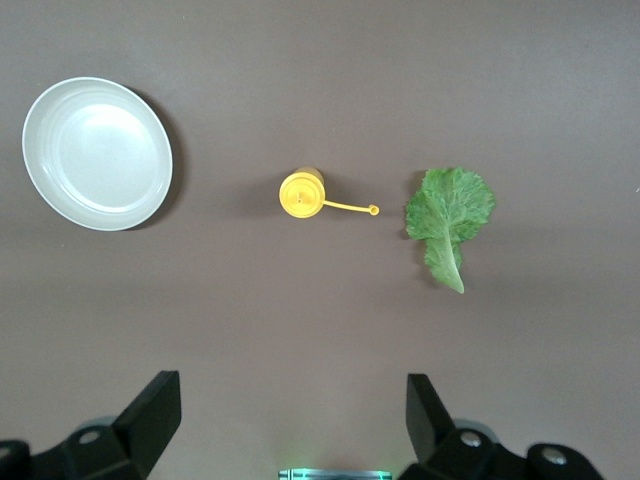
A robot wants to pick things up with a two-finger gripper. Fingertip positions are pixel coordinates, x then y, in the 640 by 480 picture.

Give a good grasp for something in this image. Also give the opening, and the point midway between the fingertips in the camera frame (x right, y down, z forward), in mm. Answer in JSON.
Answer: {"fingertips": [[306, 219], [316, 168]], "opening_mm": 57, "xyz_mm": [-12, -51, 419]}

